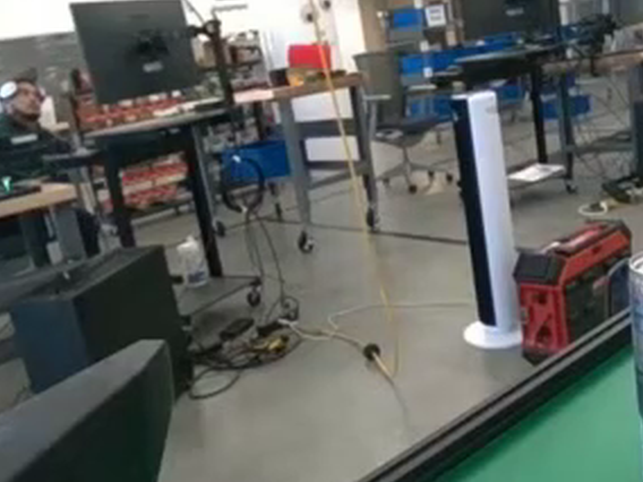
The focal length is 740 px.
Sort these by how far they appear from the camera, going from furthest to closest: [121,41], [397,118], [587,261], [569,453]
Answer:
1. [397,118]
2. [121,41]
3. [587,261]
4. [569,453]

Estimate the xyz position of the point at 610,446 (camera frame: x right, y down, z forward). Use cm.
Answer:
(18.5, 13.2, 46.0)

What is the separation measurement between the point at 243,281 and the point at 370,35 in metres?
2.08

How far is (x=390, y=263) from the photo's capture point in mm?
3474

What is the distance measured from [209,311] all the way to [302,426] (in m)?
1.15

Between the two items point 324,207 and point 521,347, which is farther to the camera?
point 324,207

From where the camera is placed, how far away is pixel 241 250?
385.8 centimetres

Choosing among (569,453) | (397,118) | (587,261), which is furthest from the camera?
(397,118)

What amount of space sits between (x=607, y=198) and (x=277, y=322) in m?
1.90

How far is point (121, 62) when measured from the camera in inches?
114.39

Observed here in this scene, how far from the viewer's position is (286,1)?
14.855 ft

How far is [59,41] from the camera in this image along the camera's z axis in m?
4.23

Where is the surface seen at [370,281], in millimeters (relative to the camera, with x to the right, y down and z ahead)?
(219, 182, 3266)

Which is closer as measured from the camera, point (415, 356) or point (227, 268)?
point (415, 356)

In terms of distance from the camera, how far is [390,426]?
2028 mm

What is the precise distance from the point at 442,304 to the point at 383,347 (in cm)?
41.9

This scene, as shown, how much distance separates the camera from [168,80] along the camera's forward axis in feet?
10.16

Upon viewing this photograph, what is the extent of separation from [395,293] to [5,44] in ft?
8.71

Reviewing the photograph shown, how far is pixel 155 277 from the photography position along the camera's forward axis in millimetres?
2444

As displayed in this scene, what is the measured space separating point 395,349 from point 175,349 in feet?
2.45

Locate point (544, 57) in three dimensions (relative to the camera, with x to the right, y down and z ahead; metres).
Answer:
(1.199, -0.984, 3.895)

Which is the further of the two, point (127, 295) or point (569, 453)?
point (127, 295)

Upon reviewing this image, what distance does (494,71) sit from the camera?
3.79 metres
